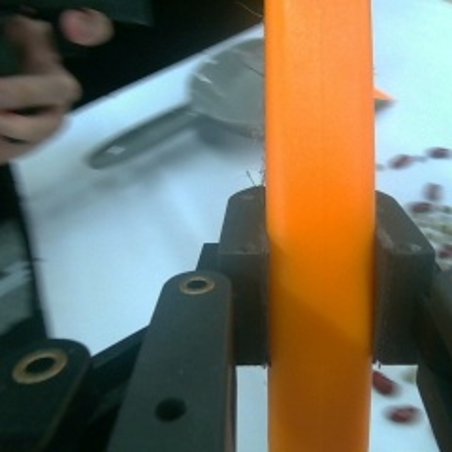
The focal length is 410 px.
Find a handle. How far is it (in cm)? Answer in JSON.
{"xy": [157, 129], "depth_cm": 37.3}
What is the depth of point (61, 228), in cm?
34.4
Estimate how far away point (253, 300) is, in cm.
7.3
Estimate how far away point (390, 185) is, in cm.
30.0
